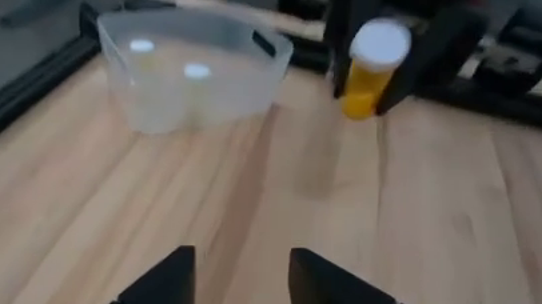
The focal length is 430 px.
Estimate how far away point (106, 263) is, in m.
0.342
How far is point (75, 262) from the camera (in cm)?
34.0
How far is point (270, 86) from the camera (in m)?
0.492
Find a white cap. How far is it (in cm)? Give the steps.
Pixel: (382, 39)
Endpoints: (368, 66), (395, 20)
Span in the image = √((395 − 368)² + (66 − 20)²) = 53 px
Physical span ≈ 2.7 cm
Distance from the camera = focal length × physical span / span in the image = 430 × 2.7 / 53 = 21.9 cm
